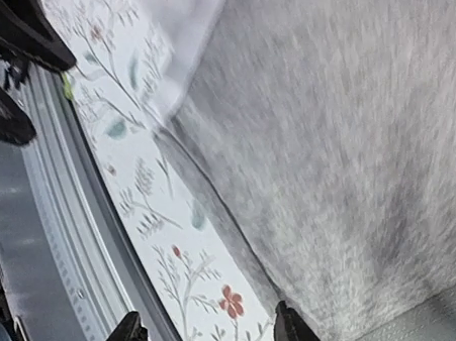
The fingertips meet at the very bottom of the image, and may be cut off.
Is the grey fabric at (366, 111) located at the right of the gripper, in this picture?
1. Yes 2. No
1
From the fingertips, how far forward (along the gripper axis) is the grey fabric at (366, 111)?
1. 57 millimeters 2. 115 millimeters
1
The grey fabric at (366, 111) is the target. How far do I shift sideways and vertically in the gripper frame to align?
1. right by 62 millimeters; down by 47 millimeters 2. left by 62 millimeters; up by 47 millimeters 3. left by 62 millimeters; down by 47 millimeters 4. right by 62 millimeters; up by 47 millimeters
4
